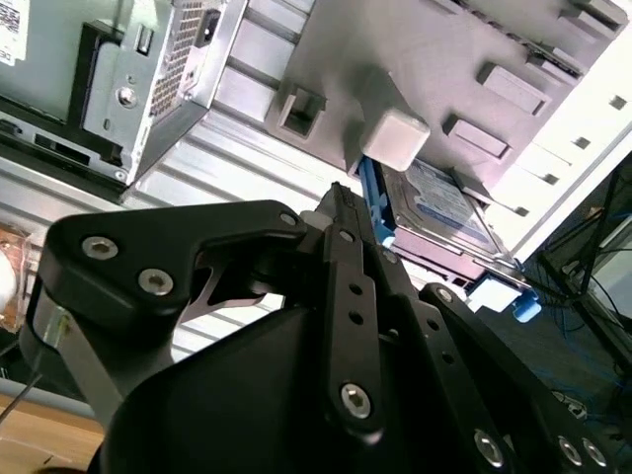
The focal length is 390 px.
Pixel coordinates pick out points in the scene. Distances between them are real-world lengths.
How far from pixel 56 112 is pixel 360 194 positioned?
0.259 metres

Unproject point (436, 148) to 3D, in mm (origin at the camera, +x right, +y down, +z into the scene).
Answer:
(108, -76, 346)

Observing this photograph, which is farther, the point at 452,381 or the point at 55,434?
the point at 55,434

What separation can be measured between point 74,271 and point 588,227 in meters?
1.526

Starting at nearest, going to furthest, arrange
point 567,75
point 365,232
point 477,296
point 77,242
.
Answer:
point 77,242, point 365,232, point 477,296, point 567,75

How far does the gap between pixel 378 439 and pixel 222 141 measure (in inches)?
13.16

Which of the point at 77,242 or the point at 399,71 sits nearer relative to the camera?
the point at 77,242

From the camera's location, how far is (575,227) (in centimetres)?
118.6

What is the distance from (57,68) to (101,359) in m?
0.170

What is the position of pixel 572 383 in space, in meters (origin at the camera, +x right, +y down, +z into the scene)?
(1.144, 0.663, 1.718)

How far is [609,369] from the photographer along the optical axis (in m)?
1.663

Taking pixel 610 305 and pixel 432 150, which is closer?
pixel 432 150

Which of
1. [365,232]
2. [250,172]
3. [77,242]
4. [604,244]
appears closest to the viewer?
[77,242]

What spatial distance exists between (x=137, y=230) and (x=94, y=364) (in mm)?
28

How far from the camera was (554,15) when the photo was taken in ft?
0.947

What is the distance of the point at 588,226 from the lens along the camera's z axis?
1182mm

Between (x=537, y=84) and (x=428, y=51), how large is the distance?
9.4 centimetres

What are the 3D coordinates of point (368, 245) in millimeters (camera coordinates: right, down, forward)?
(18, 4, 128)

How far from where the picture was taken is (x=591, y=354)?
1613 mm

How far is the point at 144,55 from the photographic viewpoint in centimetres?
16.4

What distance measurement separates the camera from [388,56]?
1.017 ft

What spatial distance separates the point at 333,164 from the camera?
0.364 meters

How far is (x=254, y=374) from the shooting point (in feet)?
0.226
